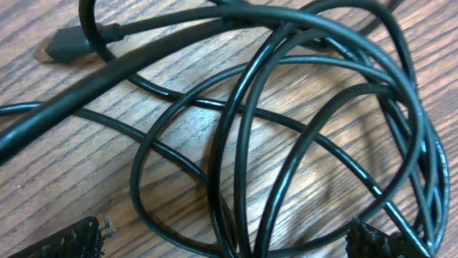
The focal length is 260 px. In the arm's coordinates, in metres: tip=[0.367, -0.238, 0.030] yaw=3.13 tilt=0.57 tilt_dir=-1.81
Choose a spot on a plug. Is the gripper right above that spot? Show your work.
Plug: pixel (62, 48)
Spot straight below the gripper: (221, 224)
Error right in the picture ≈ -0.069 m
Error up in the picture ≈ 0.073 m
Picture right, in the arm's axes = (cos(yaw), sin(yaw)) = (cos(3.13), sin(3.13)) = (-1.000, 0.012)
Picture up, in the arm's axes = (-sin(yaw), cos(yaw)) = (-0.012, -1.000)
Move = error right * picture right + error up * picture up = -0.069 * (-1.000, 0.012) + 0.073 * (-0.012, -1.000) = (0.068, -0.074) m
Target = tip + move = (0.367, -0.238) + (0.068, -0.074) = (0.435, -0.312) m
Distance to move = sqrt(0.068^2 + (-0.074)^2) = 0.100 m
Lined up (within 0.02 m)? 0.100 >= 0.02, so no
